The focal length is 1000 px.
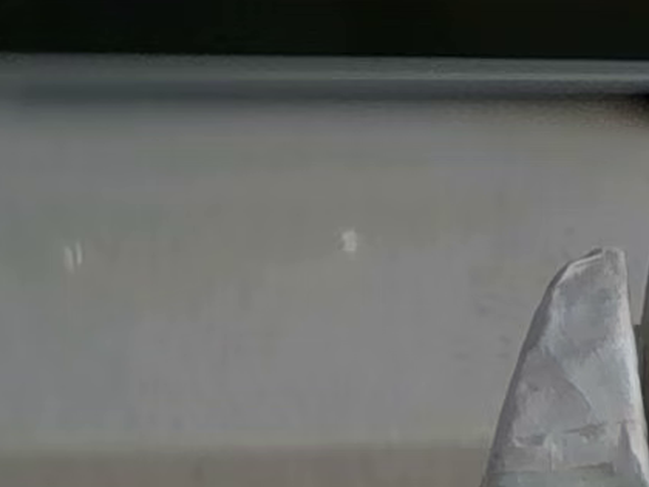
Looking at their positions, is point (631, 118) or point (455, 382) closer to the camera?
point (455, 382)

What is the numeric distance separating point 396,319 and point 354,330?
0.017 metres

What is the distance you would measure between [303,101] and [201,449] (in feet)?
0.748

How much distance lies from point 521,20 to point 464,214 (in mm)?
100

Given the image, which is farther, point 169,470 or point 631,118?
point 631,118

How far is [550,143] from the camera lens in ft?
1.597

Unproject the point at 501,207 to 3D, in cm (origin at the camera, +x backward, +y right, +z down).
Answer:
(-44.6, 8.0, -1.6)

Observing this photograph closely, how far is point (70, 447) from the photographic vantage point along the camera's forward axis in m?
0.357

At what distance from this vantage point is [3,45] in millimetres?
502

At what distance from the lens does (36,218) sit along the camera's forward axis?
465 mm

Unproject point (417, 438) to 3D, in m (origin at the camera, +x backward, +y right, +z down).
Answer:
(-0.344, 0.033, 0.068)

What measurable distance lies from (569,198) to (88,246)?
0.210m

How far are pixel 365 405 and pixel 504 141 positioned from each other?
185 mm

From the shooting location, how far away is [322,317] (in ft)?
1.307

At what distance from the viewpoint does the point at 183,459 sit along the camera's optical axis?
0.350 metres

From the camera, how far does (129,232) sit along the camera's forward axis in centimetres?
45.2

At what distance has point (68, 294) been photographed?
0.422m

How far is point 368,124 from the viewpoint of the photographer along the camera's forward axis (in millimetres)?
507

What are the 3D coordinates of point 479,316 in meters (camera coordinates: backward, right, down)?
(-0.391, 0.062, 0.029)

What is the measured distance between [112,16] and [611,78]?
0.234 m
